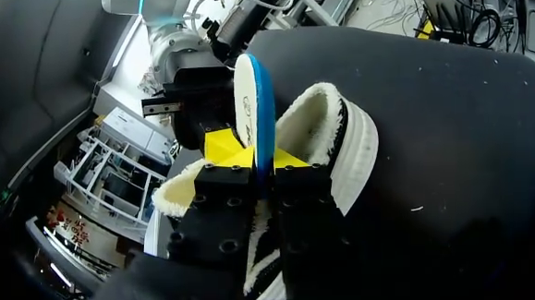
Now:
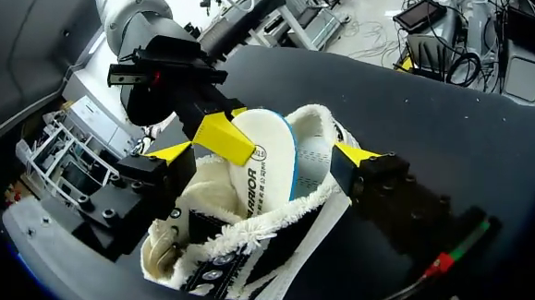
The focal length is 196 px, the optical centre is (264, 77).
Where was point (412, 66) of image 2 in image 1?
[433, 28]
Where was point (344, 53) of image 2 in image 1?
[363, 24]
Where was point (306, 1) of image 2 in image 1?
out of view
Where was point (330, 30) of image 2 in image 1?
[347, 3]
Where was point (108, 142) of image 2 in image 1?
[145, 147]
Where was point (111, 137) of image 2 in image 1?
[147, 141]
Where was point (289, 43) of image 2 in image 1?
[309, 22]
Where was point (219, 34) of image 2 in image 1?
[237, 24]
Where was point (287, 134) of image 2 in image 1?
moved
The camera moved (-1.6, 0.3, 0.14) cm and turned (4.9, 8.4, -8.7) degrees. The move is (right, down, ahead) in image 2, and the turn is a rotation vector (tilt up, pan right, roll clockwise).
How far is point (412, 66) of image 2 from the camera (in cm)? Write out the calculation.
Same point in image 1: (433, 28)
Lens distortion: too large to triangulate
Depth ≈ 81.5 cm
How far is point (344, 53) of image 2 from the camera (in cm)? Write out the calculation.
Same point in image 1: (363, 24)
Lens distortion: too large to triangulate
Depth ≈ 150.4 cm
